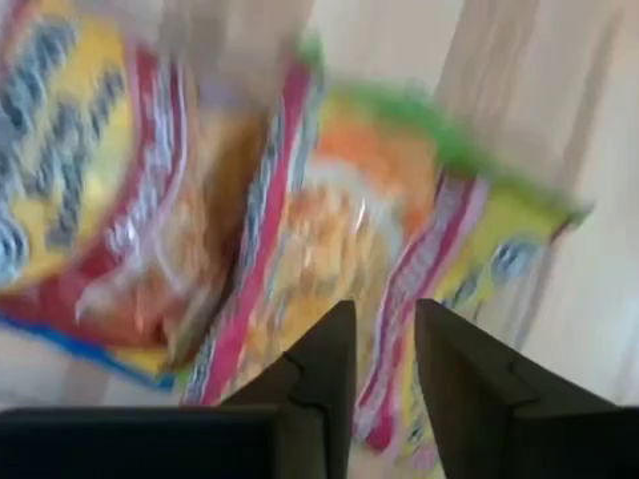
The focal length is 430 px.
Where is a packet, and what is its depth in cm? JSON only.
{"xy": [84, 232], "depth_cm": 14.6}
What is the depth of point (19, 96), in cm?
14.7
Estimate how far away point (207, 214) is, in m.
0.158
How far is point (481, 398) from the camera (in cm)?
6.5
